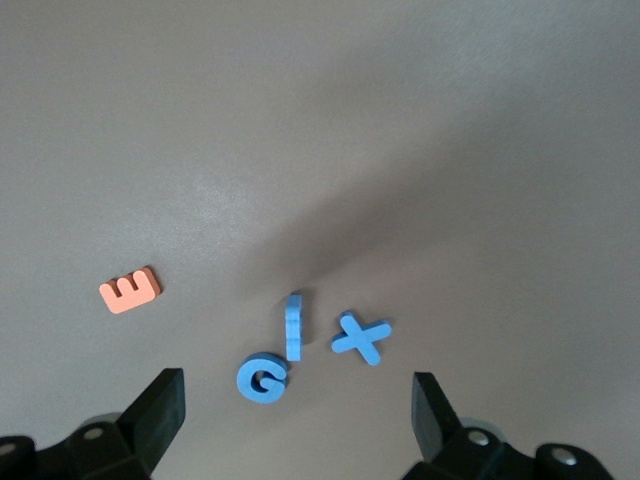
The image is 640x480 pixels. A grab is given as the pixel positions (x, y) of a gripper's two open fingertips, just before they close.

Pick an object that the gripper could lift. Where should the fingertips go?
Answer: [[340, 380], [377, 285]]

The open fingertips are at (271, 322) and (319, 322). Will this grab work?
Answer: Yes

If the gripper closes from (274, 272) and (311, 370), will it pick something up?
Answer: Yes

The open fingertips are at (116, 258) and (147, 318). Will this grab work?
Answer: Yes

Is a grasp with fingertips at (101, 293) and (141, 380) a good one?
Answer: No

